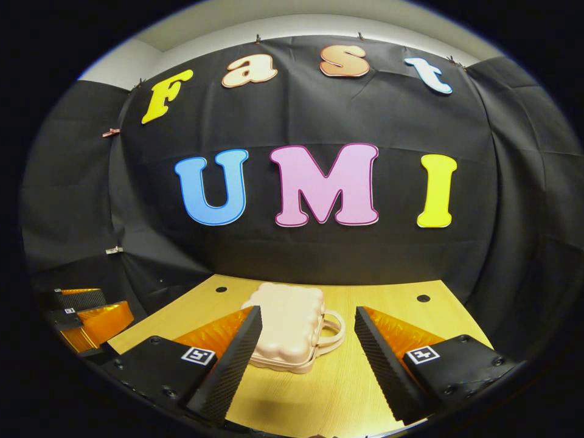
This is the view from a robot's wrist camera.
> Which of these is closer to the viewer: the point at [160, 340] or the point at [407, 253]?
the point at [160, 340]
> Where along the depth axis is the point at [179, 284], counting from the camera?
0.812 m
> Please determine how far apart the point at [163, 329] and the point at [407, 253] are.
0.961 m
